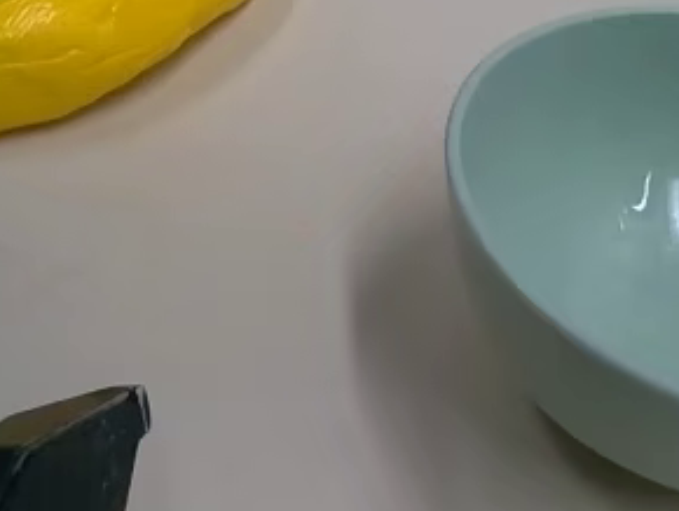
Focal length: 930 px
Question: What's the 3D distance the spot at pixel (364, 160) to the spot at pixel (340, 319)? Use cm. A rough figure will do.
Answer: Around 6 cm

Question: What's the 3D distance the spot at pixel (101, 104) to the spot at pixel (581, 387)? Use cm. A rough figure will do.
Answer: Around 18 cm

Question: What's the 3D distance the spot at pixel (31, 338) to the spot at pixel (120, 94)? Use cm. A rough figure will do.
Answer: Around 10 cm

